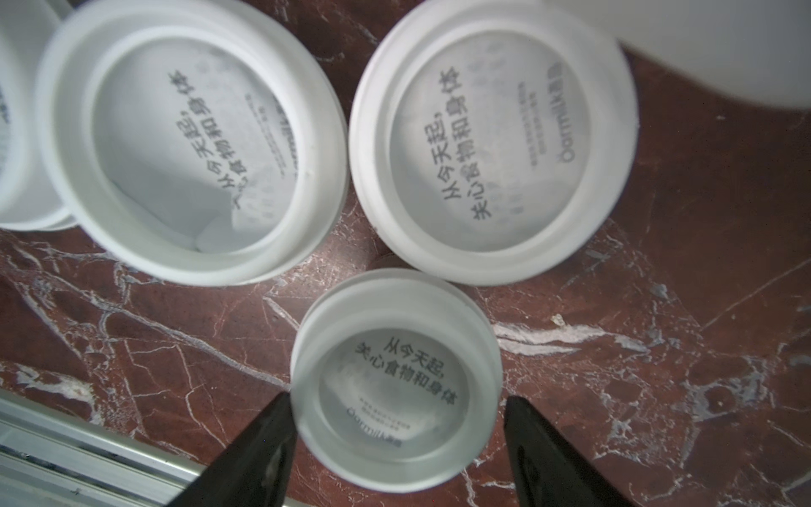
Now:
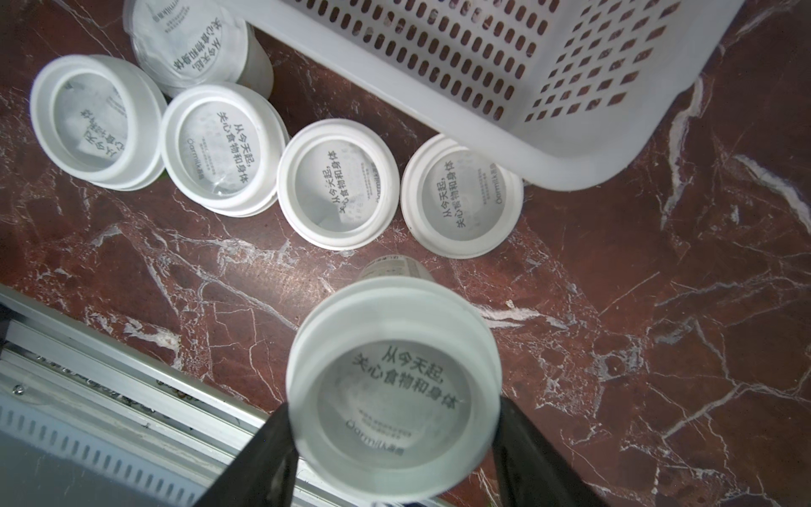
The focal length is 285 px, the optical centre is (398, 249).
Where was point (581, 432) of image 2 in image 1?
[660, 486]
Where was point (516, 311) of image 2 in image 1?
[568, 329]
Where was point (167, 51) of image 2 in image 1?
out of view
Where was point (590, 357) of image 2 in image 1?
[681, 389]
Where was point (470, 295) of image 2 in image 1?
[495, 311]
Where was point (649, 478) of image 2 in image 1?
out of view
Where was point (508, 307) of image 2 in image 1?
[555, 325]
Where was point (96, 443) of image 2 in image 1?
out of view
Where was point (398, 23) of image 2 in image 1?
out of view
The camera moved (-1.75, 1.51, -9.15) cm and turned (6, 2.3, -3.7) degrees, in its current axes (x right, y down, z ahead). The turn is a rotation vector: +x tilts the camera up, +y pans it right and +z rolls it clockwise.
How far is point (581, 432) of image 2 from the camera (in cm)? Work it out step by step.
Same point in image 1: (660, 486)
Lens distortion: small, but non-square pixels can throw off triangulation
Depth by eye ≈ 27.2 cm
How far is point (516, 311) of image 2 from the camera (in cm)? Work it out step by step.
Same point in image 1: (568, 329)
Lens distortion: small
Corrected for the turn = (568, 329) rotated by (-6, -2.3, 3.7) degrees = (552, 371)
Parallax in y = 371 - 311 = 60 px
Pixels from centre = 371 - 249 = 122 px
Depth = (focal length * move down - pixels from centre * move ahead) / parallax = (285 * 1.51 - 122 * (-9.15)) / 60 = (430.35 - (-1116.3)) / 60 = 1546.65 / 60 = 25.8 cm
